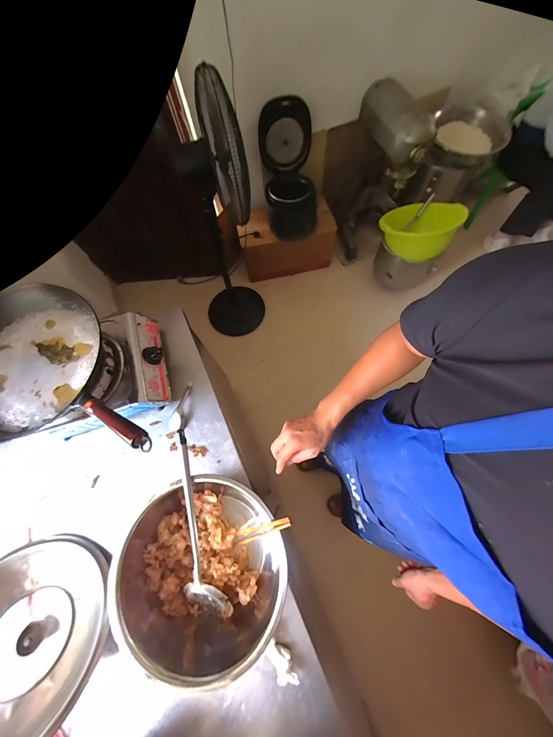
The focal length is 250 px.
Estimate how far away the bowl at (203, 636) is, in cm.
53.2
